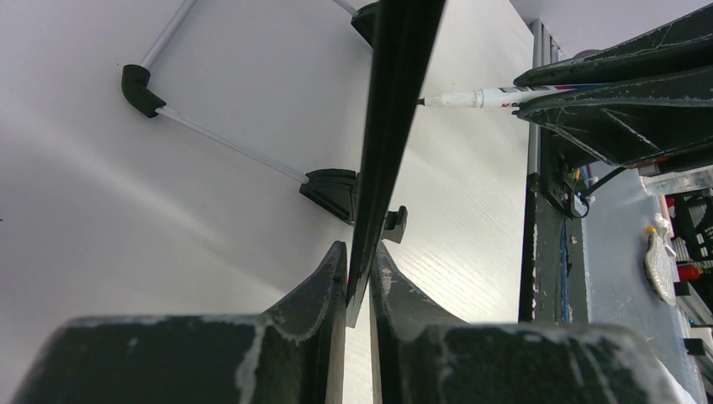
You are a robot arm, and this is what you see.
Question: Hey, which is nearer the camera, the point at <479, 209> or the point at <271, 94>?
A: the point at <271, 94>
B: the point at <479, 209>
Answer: A: the point at <271, 94>

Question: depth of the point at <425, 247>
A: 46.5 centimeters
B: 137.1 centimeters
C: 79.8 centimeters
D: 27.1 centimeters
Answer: D: 27.1 centimeters

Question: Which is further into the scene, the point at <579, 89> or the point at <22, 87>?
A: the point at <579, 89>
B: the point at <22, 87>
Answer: A: the point at <579, 89>

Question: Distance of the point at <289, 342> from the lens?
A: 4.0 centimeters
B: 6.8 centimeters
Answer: A: 4.0 centimeters

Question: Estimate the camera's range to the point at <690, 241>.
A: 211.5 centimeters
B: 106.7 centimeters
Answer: A: 211.5 centimeters

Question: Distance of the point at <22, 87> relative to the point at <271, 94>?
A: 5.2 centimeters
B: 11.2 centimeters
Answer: B: 11.2 centimeters

